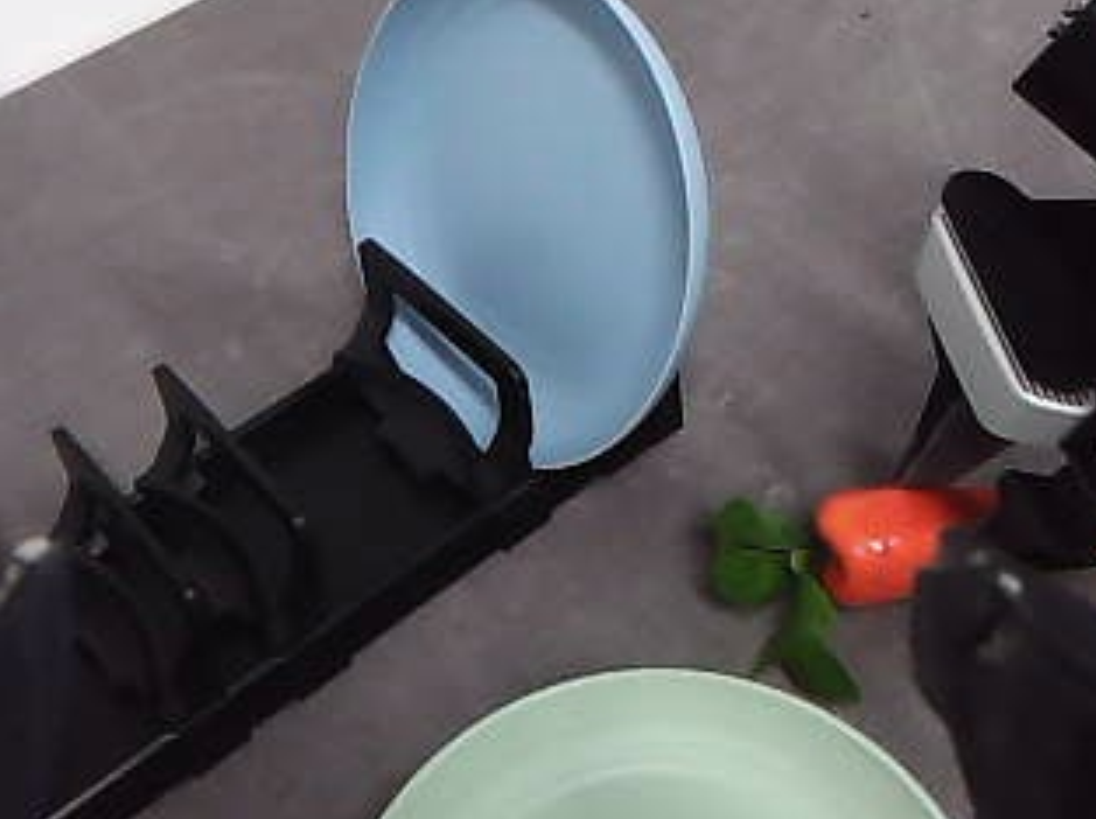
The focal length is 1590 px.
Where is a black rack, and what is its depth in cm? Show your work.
Location: (281, 537)
Edges: (160, 367), (360, 642)
Size in pixels = sqrt((360 - 160)**2 + (642 - 367)**2) = 340 px
Real size ~ 12.8 cm
Distance = focal length * real size / size in pixels = 1590 * 12.8 / 340 = 59.9 cm
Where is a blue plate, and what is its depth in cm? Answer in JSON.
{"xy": [523, 141], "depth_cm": 61.4}
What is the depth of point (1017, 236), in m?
0.466
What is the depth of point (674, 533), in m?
0.618
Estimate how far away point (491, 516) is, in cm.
60.9
